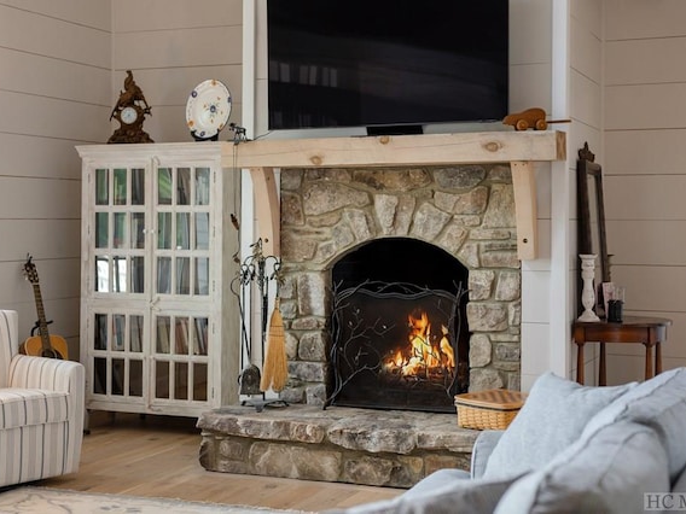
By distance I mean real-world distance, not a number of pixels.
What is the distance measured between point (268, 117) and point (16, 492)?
2230 mm

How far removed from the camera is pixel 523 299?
5411 mm

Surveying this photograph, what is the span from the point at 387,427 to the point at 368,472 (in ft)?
0.75

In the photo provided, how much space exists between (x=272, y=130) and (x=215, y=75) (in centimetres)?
122

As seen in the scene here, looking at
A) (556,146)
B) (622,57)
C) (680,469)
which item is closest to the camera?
(680,469)

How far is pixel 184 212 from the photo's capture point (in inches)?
247

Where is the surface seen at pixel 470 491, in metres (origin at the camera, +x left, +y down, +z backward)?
(-0.22, 0.41, -1.94)

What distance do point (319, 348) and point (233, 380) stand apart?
72 cm

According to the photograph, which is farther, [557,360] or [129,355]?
[129,355]

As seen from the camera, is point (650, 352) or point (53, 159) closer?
point (650, 352)

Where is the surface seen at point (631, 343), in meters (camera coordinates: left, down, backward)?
(-1.49, 0.45, -5.79)

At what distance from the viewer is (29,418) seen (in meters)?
5.06

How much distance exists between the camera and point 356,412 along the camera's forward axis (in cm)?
563

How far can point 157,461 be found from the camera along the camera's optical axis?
18.8 feet

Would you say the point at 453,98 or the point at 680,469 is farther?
the point at 453,98

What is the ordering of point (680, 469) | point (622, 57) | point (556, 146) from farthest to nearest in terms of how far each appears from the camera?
point (622, 57) → point (556, 146) → point (680, 469)

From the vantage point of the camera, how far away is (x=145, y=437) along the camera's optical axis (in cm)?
638

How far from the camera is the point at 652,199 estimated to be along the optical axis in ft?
19.9

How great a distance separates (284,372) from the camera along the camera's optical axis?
568cm

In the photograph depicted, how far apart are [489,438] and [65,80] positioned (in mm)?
4342

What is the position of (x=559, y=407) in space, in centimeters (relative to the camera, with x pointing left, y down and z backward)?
(-54, 38, -281)

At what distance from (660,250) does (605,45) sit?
116 cm

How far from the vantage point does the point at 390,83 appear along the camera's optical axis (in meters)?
5.49
